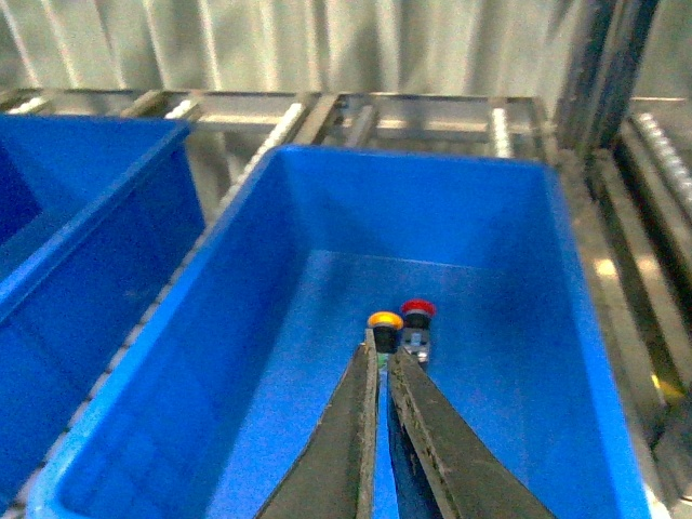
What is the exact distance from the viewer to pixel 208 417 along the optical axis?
41.2 centimetres

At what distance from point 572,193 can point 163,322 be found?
721mm

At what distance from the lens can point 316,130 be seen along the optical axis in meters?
0.866

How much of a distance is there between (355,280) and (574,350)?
0.324m

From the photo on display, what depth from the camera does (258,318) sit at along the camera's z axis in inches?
20.73

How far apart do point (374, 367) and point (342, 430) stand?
0.020 metres

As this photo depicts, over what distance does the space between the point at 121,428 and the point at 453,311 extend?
393mm

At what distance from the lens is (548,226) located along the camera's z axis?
18.21 inches

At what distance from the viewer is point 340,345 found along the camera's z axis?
1.701ft

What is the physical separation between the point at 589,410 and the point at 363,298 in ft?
1.068

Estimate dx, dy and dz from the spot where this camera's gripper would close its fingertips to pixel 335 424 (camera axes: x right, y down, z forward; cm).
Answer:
(-1.0, 0.4, -2.8)

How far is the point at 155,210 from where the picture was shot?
56.9 cm

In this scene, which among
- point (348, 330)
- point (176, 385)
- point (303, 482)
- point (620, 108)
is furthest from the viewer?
point (620, 108)

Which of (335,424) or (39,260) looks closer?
(335,424)

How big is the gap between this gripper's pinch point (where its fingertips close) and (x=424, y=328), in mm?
407

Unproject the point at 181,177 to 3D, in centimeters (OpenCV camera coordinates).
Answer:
(-23.9, -12.6, 62.2)

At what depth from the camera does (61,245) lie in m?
0.414

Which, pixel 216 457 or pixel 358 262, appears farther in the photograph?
pixel 358 262

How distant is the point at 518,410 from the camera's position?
17.38 inches

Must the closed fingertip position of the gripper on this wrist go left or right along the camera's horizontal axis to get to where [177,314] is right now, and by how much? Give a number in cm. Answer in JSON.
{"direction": "left", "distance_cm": 14.7}

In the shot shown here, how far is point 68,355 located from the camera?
0.442 meters

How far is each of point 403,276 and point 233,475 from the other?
333 mm

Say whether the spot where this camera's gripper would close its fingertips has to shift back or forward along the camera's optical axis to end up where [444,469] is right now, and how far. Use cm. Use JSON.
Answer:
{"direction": "back", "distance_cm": 3.7}

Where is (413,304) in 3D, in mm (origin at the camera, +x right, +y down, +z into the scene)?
(80, 47, 514)

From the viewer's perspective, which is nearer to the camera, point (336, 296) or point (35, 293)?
point (35, 293)

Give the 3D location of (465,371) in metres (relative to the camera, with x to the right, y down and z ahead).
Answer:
(0.134, 0.120, 0.483)

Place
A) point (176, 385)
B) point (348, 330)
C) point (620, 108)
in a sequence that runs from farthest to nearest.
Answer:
point (620, 108)
point (348, 330)
point (176, 385)
